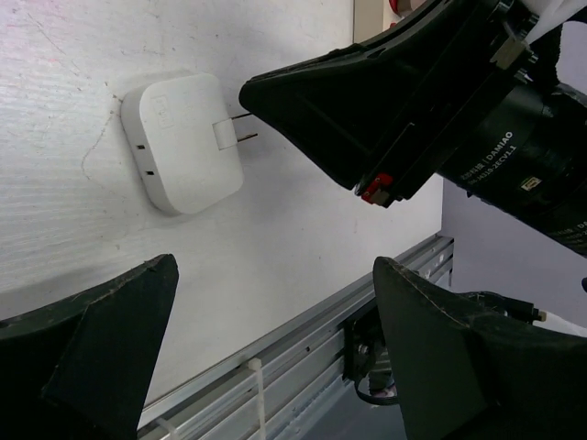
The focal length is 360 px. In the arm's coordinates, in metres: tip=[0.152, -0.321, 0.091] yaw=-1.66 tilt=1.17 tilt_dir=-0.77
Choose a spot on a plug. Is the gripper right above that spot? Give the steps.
Plug: pixel (183, 142)
Where the gripper would land: (164, 248)
Gap right in the image: about 0.000 m
Gap up in the image: about 0.054 m
Image right, in the arm's axes = (cos(yaw), sin(yaw)) = (cos(-1.66), sin(-1.66)) = (-0.089, -0.996)
Image up, in the arm's axes = (-sin(yaw), cos(yaw)) = (0.996, -0.089)
Move = gap right * image right + gap up * image up = 0.000 * (-0.089, -0.996) + 0.054 * (0.996, -0.089) = (0.054, -0.005) m
New position = tip + move = (0.152, -0.321) + (0.054, -0.005) = (0.206, -0.326) m
Length of the move = sqrt(0.054^2 + (-0.005)^2) = 0.054 m
Lined up (within 0.02 m)? 0.054 >= 0.02, so no
